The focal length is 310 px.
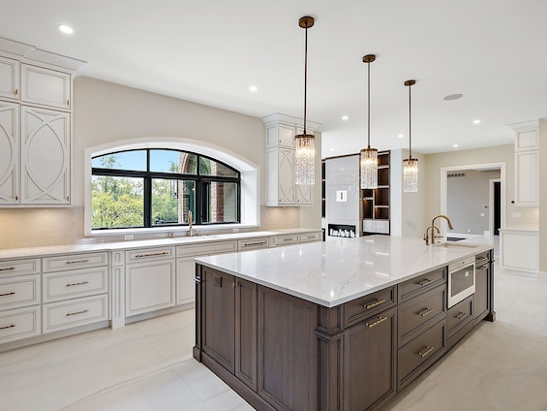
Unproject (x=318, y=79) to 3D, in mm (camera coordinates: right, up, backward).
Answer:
(525, 1488, -3649)

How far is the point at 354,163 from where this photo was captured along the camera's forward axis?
8.58m

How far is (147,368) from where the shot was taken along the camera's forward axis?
2539 mm

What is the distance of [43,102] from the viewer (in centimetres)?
309

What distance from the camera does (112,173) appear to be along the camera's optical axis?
4039 mm

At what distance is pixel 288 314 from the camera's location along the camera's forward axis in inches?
71.9

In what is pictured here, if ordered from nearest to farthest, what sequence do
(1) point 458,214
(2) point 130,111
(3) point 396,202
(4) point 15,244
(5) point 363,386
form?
(5) point 363,386
(4) point 15,244
(2) point 130,111
(3) point 396,202
(1) point 458,214

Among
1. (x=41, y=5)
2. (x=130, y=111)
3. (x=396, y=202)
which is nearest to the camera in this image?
(x=41, y=5)

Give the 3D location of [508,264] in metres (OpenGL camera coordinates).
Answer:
(4.36, -1.09, -5.74)

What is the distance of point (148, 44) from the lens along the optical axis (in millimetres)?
2863

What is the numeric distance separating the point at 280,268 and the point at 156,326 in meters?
1.98

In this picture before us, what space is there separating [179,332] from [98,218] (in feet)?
6.00

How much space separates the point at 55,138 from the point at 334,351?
3317 mm

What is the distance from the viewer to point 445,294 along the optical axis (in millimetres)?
2585

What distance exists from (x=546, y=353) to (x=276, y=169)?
390 cm

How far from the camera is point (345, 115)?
518cm

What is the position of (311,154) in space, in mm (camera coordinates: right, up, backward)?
(315, 423, -2584)

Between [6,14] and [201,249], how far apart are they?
9.24ft

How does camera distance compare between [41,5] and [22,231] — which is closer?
[41,5]

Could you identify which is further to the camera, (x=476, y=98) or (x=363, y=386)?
(x=476, y=98)

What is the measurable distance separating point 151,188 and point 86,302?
1729mm

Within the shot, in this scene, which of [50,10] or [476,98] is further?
[476,98]

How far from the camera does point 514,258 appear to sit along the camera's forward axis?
5.68m
